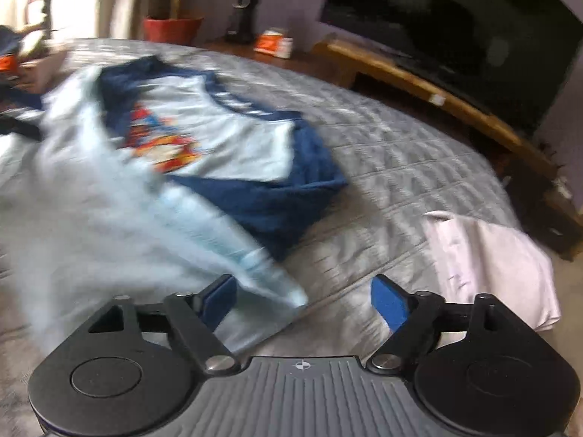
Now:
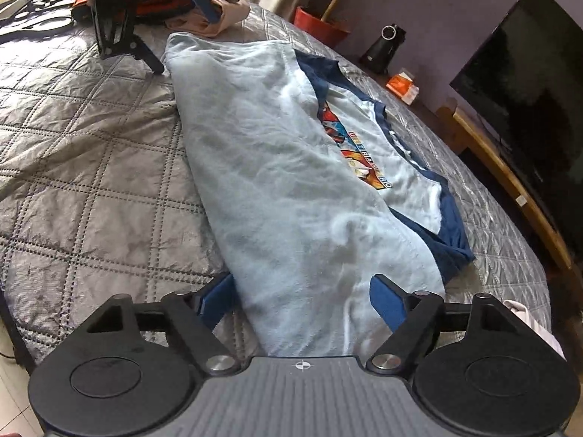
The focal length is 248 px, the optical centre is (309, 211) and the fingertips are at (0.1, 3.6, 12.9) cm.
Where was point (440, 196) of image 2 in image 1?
[293, 132]
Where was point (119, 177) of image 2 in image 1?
out of view
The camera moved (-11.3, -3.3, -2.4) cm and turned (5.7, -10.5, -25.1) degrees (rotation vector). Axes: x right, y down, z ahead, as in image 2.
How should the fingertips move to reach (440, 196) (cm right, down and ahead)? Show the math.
Match in image 1: (293, 132)
Lens distortion: too large to triangulate
Estimated depth: about 29.7 cm
Right of the camera: about 17.5 cm
Down from the camera: about -2.0 cm
From the fingertips = (right, down, depth) - fingertips = (17.5, -2.0, 29.7) - (0.1, 3.6, 12.9) = (17.4, -5.6, 16.8) cm
Between the fingers? no
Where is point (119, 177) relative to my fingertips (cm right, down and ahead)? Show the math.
Match in image 1: out of view, so can't triangulate
Estimated depth: about 13.6 cm
Right of the camera: about -13.4 cm
Down from the camera: about -2.4 cm
From the fingertips = (right, down, depth) - fingertips = (-13.4, -2.4, 13.6) - (0.1, 3.6, 12.9) = (-13.5, -6.0, 0.7) cm
Between the fingers? no
